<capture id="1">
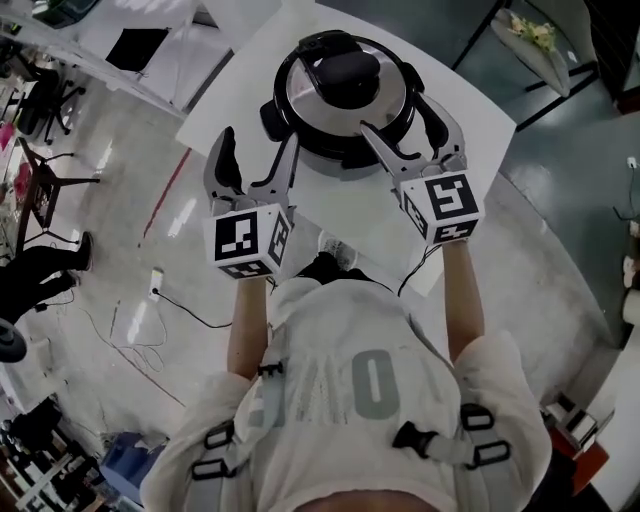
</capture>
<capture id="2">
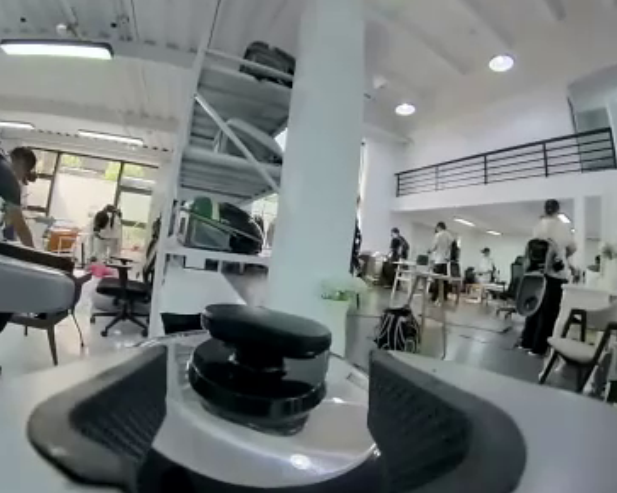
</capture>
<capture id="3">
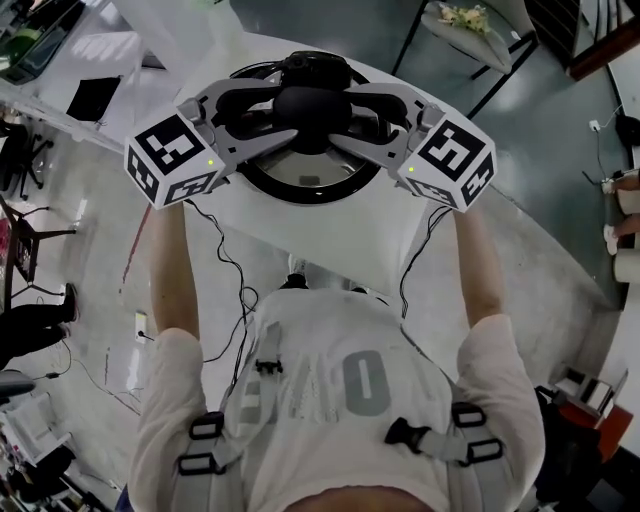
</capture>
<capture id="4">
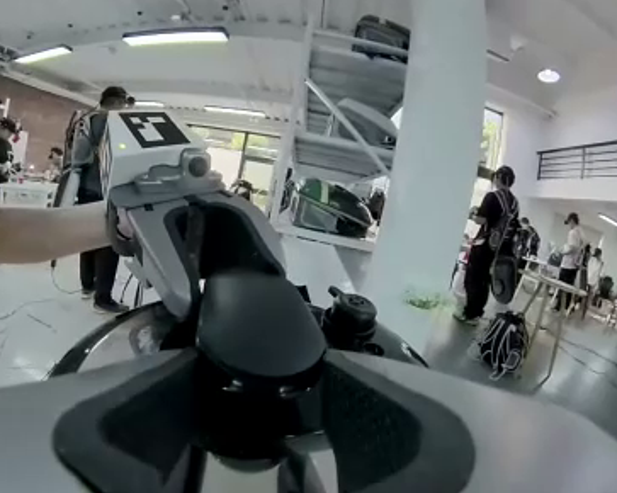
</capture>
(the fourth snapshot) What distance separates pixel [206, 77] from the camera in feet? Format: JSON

{"estimate_ft": 11.8}

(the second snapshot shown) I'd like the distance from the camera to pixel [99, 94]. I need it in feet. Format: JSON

{"estimate_ft": 8.7}

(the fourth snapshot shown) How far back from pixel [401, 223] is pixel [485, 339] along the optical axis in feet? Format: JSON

{"estimate_ft": 3.2}

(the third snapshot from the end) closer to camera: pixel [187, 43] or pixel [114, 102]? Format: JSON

{"estimate": "pixel [187, 43]"}

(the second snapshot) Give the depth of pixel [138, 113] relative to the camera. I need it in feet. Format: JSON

{"estimate_ft": 10.8}

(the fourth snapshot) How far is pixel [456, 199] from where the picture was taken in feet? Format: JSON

{"estimate_ft": 2.8}

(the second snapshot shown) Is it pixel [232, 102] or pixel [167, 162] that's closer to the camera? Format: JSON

{"estimate": "pixel [232, 102]"}

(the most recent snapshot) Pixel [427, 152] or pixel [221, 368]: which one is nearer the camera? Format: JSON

{"estimate": "pixel [221, 368]"}

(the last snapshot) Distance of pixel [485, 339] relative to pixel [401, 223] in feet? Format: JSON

{"estimate_ft": 5.4}

